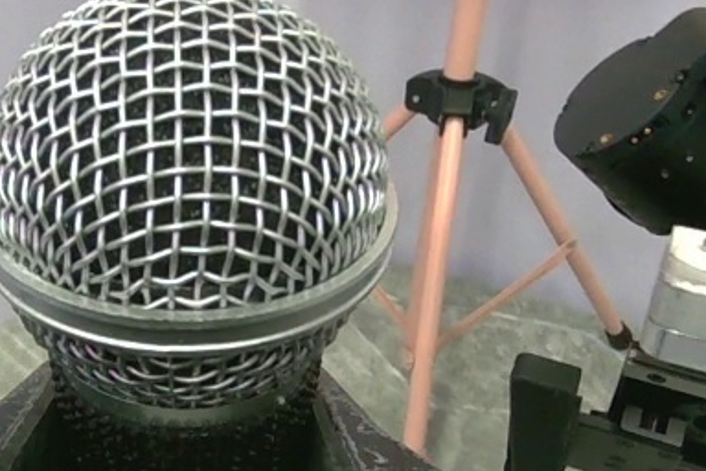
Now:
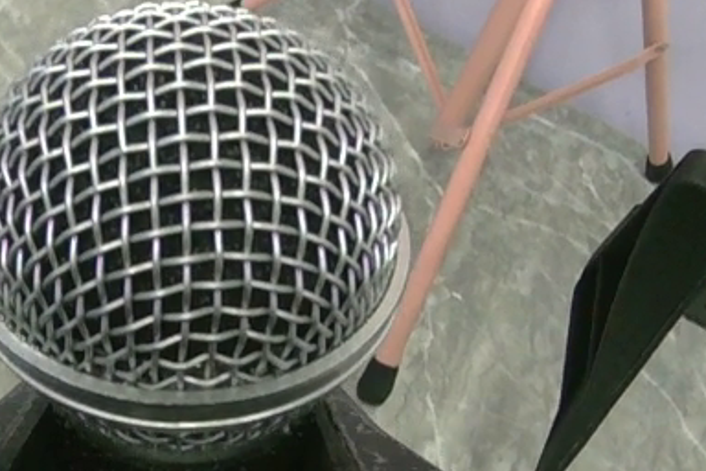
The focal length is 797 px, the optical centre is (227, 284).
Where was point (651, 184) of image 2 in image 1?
[618, 352]
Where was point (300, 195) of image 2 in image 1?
moved
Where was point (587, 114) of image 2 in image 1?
[546, 302]
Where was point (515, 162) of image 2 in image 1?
[488, 359]
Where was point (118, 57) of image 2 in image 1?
moved
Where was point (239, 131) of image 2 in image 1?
moved
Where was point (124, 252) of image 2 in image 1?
moved
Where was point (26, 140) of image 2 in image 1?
moved
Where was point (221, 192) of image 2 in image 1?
moved
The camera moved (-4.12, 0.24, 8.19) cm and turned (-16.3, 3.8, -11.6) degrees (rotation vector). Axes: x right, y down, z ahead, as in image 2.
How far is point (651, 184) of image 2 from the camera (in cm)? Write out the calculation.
Same point in image 1: (618, 352)
Lens distortion: small
Corrected for the turn = (618, 352) rotated by (16.3, -3.8, 11.6) degrees = (557, 197)
Parallax in x = 557 - 651 = -94 px
Pixels from centre = 557 - 227 = 330 px
Depth = (focal length * move right - pixels from centre * move ahead) / parallax = (797 * (-4.12) - 330 * 8.19) / (-94) = (-3283.64 - 2702.7) / (-94) = -5986.34 / (-94) = 63.7 cm
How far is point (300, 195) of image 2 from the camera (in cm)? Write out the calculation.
Same point in image 1: it moved, so can't triangulate
Depth by eye ~ 8.6 cm
